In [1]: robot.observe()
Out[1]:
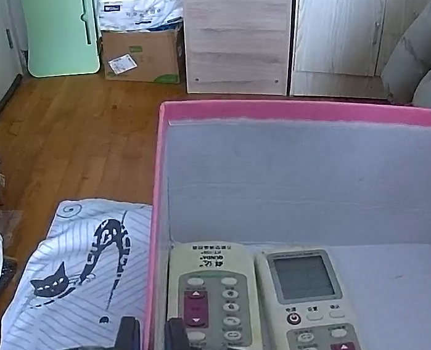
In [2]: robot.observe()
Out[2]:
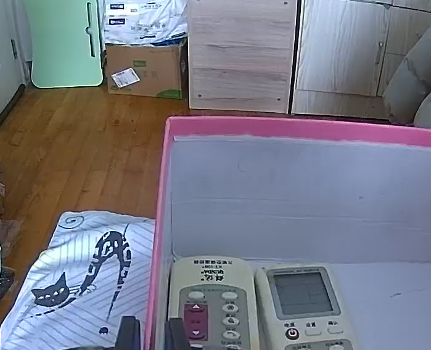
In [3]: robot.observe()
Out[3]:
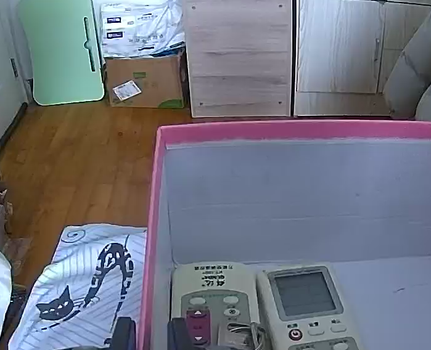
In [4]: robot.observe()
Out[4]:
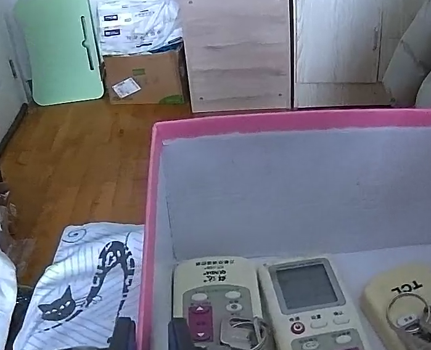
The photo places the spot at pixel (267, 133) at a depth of 0.26 m.
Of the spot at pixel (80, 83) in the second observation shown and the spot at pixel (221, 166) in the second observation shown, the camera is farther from the spot at pixel (80, 83) in the second observation shown.
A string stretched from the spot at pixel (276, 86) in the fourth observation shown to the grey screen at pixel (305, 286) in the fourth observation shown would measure 1.80 m.
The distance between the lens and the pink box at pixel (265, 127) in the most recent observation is 0.25 m.
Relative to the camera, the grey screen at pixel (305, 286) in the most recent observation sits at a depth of 0.27 m.
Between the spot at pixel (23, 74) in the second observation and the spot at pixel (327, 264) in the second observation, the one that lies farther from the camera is the spot at pixel (23, 74) in the second observation.
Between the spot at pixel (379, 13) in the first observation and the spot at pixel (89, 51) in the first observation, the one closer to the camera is the spot at pixel (379, 13) in the first observation.
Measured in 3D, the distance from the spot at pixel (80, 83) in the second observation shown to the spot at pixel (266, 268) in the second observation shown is 2.15 m.
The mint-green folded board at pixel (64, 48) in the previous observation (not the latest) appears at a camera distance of 2.14 m.
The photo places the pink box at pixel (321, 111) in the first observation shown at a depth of 0.25 m.
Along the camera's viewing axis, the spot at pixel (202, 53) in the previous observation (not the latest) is 1.90 m out.
